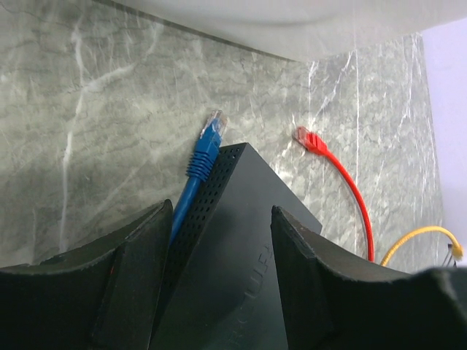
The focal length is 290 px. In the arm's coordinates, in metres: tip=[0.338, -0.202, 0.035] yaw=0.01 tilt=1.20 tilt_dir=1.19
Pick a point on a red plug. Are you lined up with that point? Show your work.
Red plug: at (307, 138)
Going straight down, the gripper lands at: (221, 210)
Gap right in the picture ≈ 0.119 m
Gap up in the picture ≈ 0.068 m
Picture right, in the arm's axes = (cos(yaw), sin(yaw)) = (cos(0.01), sin(0.01)) = (1.000, 0.010)
Picture up, in the arm's axes = (-sin(yaw), cos(yaw)) = (-0.010, 1.000)
Move = gap right × picture right + gap up × picture up = 0.119 × (1.000, 0.010) + 0.068 × (-0.010, 1.000) = (0.118, 0.069) m
Target = tip + move = (0.338, -0.202) + (0.118, 0.069) = (0.456, -0.133) m
Distance to move = √(0.118² + 0.069²) = 0.137 m
Lined up (within 0.02 m)? 0.137 ≥ 0.02, so no
